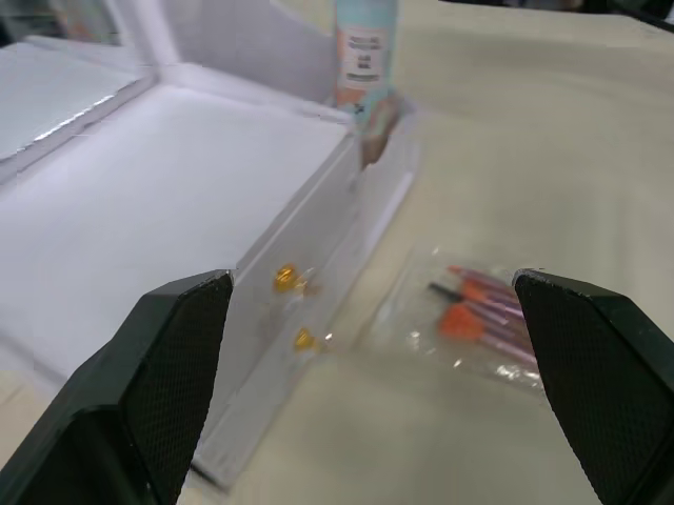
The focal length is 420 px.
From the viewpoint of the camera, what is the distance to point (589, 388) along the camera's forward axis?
7.2 cm

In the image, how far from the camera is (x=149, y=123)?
221 mm

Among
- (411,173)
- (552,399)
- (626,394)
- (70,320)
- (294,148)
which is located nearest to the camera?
(626,394)

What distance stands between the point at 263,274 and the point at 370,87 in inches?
6.58

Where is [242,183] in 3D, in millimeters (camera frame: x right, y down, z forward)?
(-42, -30, 185)

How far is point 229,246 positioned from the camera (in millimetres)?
160

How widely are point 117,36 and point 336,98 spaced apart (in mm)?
135

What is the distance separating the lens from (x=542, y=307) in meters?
0.089

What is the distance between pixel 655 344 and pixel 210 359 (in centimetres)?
7.8

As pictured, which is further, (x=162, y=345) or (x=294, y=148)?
(x=294, y=148)

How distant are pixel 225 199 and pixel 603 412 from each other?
15.2 cm

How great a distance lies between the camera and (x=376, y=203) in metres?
0.288

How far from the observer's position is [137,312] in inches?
2.73

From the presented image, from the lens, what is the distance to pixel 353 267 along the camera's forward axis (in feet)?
0.893

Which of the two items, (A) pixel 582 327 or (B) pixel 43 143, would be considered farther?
(B) pixel 43 143

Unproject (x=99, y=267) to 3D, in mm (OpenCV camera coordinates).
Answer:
(-92, 7, 159)

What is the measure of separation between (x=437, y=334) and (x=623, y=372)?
0.658 ft

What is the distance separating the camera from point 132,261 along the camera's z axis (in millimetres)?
159

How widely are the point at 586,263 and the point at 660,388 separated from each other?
0.878ft

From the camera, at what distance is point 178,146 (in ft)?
0.682

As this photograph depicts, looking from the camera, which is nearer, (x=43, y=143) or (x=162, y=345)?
(x=162, y=345)

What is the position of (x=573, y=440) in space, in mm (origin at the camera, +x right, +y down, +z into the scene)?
(44, 35, 76)

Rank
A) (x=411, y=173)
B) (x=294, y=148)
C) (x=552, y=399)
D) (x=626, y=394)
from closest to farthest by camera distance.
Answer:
(x=626, y=394) < (x=552, y=399) < (x=294, y=148) < (x=411, y=173)
